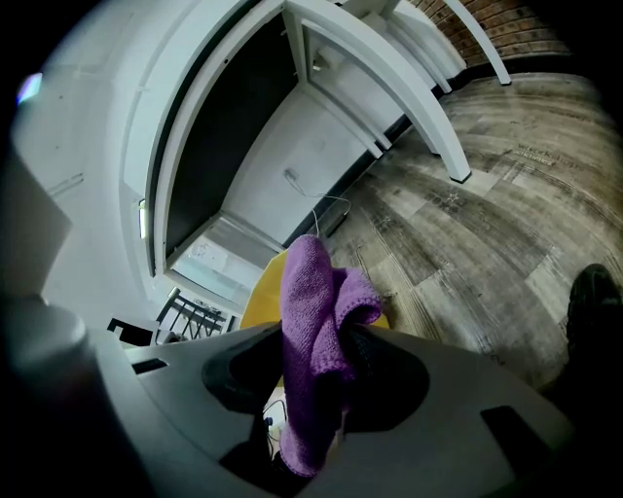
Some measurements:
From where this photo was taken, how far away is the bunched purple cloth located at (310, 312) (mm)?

roughly 86mm

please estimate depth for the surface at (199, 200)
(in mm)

roughly 635mm

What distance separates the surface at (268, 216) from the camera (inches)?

roughly 46.1in

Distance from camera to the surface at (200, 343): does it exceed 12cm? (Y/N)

N

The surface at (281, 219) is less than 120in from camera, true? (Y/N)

Y

